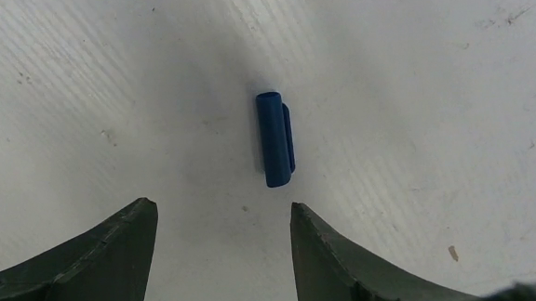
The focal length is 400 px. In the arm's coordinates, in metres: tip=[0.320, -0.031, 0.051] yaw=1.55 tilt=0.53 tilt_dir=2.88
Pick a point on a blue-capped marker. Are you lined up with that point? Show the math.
Blue-capped marker: pixel (273, 111)
Going straight down, the gripper lands at: (211, 166)
Offset right in the picture: about 0.025 m
Offset up in the picture: about 0.028 m
Picture right, in the arm's axes = (cos(yaw), sin(yaw)) = (cos(1.55), sin(1.55)) = (0.021, 1.000)
Picture up, in the arm's axes = (-sin(yaw), cos(yaw)) = (-1.000, 0.021)
Move = offset right * picture right + offset up * picture up = 0.025 * (0.021, 1.000) + 0.028 * (-1.000, 0.021) = (-0.027, 0.026) m
Target = tip + move = (0.320, -0.031) + (-0.027, 0.026) = (0.293, -0.005) m
Distance to move = sqrt((-0.027)^2 + 0.026^2) = 0.037 m
Lined up (within 0.02 m)? 0.037 >= 0.02, so no
